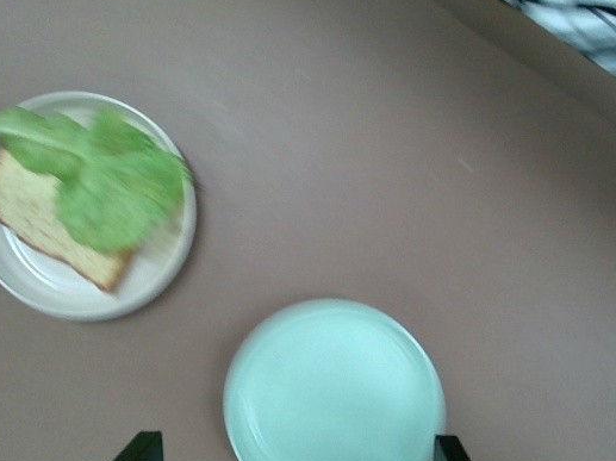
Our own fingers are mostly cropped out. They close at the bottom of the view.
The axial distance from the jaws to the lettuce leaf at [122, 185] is 250 millimetres.
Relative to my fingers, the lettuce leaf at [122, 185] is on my left.
